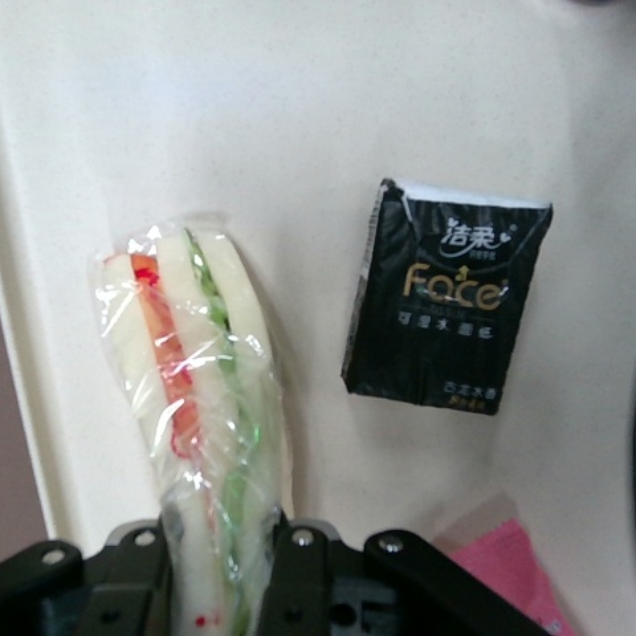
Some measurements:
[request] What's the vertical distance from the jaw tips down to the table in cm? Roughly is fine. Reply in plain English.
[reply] The tips are 5 centimetres up.
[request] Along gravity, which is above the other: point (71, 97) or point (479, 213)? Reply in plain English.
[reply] It's point (479, 213).
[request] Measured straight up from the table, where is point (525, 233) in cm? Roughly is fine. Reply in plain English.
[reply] It's 3 centimetres up.
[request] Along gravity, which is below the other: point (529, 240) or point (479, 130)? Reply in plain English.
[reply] Point (479, 130) is lower.
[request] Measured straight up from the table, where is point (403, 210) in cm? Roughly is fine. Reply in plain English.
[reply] Its height is 3 centimetres.
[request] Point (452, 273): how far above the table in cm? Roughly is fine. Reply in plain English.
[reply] It's 3 centimetres up.
